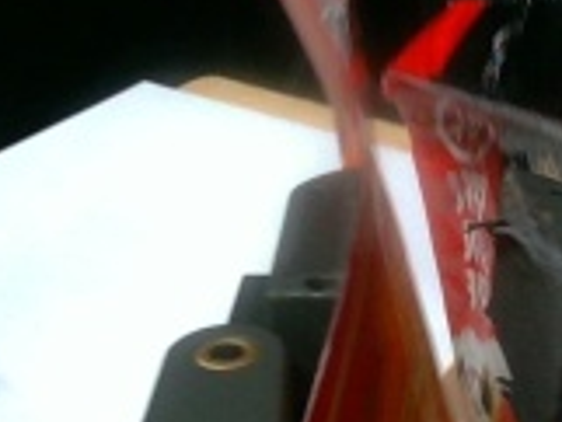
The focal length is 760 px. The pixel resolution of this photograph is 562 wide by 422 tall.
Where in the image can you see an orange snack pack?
(357,360)

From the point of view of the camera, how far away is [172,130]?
72.7 centimetres

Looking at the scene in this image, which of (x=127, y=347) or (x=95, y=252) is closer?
(x=127, y=347)

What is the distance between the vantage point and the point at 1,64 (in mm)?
1363

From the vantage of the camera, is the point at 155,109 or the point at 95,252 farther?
the point at 155,109

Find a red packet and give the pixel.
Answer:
(490,204)

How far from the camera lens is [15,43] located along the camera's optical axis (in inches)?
54.07

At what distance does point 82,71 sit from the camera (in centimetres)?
147.6

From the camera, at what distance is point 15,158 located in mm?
746

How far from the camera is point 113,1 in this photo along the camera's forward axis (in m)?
1.486

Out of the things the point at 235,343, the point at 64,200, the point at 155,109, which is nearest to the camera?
the point at 235,343

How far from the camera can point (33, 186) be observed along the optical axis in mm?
689

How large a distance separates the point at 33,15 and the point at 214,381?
4.685ft

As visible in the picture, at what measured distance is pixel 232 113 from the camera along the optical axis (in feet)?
2.395

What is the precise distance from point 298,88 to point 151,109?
3.555 feet

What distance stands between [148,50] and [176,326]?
3.878 feet

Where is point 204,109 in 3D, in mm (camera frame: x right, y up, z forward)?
(-73, 100, 755)

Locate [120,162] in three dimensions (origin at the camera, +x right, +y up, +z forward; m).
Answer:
(-0.141, 0.044, 0.692)

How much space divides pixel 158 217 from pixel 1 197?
0.577 ft
